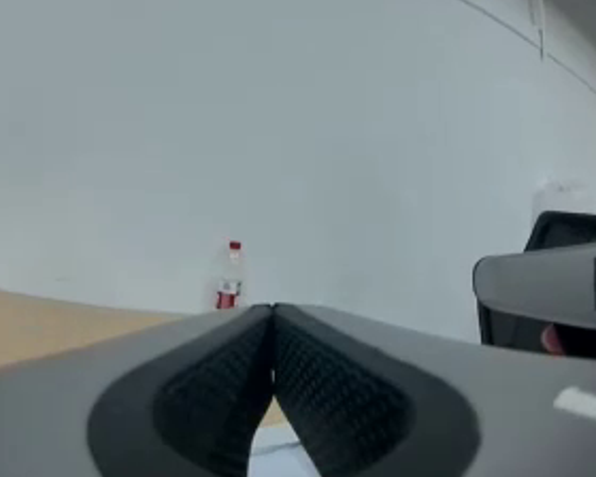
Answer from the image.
please estimate depth for the point at 341,41
Use mm.
Answer:
942
I need to know if the point at 326,290 is closer than 2300mm to the camera. Yes or no?
Answer:
Yes
I'm trying to figure out if the point at 24,346 or the point at 116,1 is closer to the camera. Which?
Answer:
point at 24,346
What's the camera depth reading for the point at 273,77 in mm?
Answer:
874
Depth reading at the point at 469,175 in mm?
Answer:
1293
